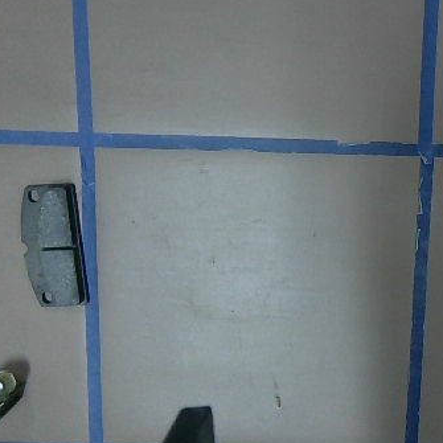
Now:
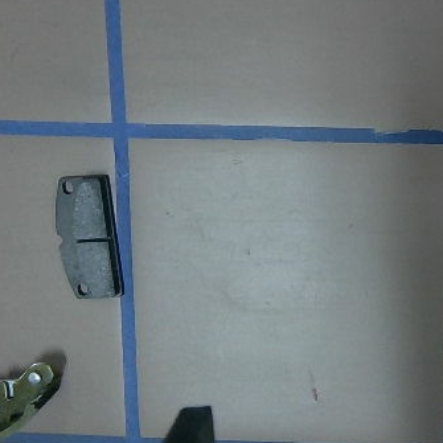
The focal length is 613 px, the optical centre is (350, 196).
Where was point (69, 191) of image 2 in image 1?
[35, 199]
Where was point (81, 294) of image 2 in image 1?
[45, 302]
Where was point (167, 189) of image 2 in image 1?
[133, 198]
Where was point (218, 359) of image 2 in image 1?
[183, 366]
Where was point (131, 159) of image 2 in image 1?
[97, 168]
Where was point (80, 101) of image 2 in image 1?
[46, 110]
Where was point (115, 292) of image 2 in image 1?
[80, 300]
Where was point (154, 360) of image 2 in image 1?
[118, 368]
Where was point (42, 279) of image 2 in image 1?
[6, 287]
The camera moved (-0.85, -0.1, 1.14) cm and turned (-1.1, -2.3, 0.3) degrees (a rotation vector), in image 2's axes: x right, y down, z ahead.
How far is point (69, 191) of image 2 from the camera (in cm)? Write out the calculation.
In image 1: (35, 199)
Lens distortion: small
Corrected for the turn = (35, 199) rotated by (1.1, 2.3, -0.3) degrees = (65, 189)
Shift in x = 65 - 69 = -4 px, too small to triangulate
Depth ≈ 43.4 cm
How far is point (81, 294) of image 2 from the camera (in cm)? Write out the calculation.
In image 1: (45, 302)
Lens distortion: small
Corrected for the turn = (45, 302) rotated by (1.1, 2.3, -0.3) degrees = (77, 290)
Shift in x = 77 - 81 = -4 px, too small to triangulate
Depth ≈ 44.4 cm
